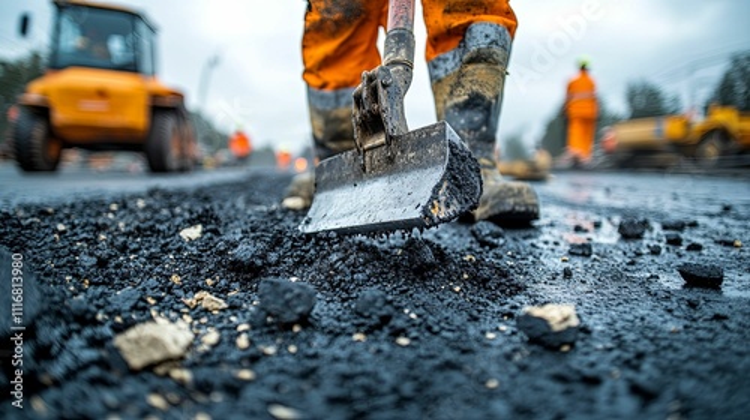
Operator: For my lab report, what is the width of the muddy work boot at column 480, row 116?
Robot: Best guess: 0.131 m.
Operator: How much length does the shovel blade at column 396, row 185 have?
Robot: 0.276 m, roughly.
Operator: How long is the muddy work boot at column 480, row 116 in reality?
Robot: Around 0.426 m long.
Operator: Tell me how far into the scene the shovel blade at column 396, row 185 sits, measured from the camera.
Robot: The camera is 0.811 m from the shovel blade at column 396, row 185.
